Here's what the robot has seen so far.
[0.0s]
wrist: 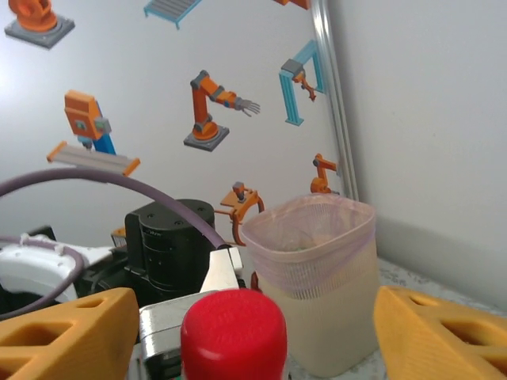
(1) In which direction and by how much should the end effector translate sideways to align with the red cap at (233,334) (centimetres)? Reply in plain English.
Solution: Roughly 0.6 cm left for the red cap at (233,334).
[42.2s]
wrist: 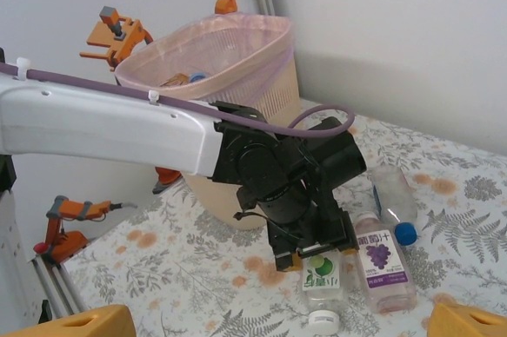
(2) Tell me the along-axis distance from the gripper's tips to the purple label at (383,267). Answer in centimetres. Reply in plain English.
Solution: It's 31.1 cm.
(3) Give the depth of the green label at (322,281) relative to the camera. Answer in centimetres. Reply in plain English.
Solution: 47.6 cm.
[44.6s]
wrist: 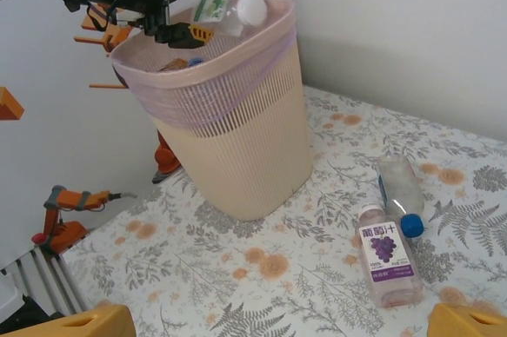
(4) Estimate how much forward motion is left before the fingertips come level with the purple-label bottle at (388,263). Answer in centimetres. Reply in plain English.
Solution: It's 29.9 cm.
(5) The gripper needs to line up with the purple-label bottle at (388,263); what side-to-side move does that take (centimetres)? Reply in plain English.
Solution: I'd say 14.4 cm right.
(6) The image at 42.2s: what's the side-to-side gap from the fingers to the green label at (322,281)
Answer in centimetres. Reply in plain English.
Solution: It's 5.9 cm right.
